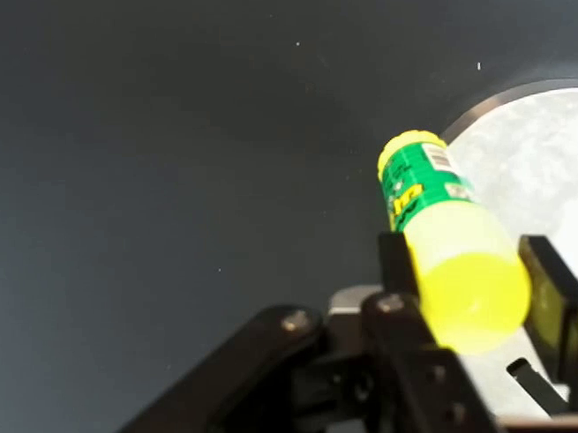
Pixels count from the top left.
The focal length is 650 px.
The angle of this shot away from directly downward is 24 degrees.
